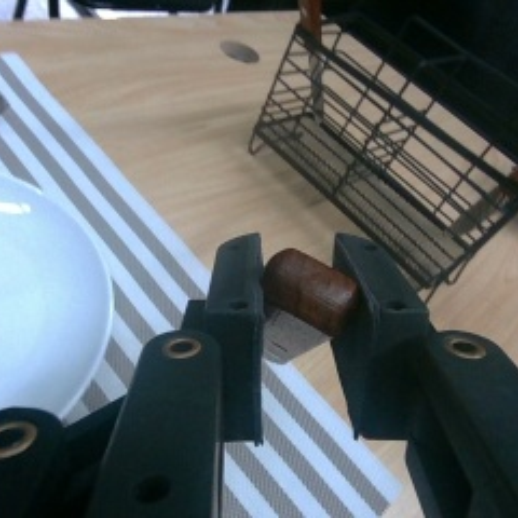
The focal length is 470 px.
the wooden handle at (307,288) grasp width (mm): 12
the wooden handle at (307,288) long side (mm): 19
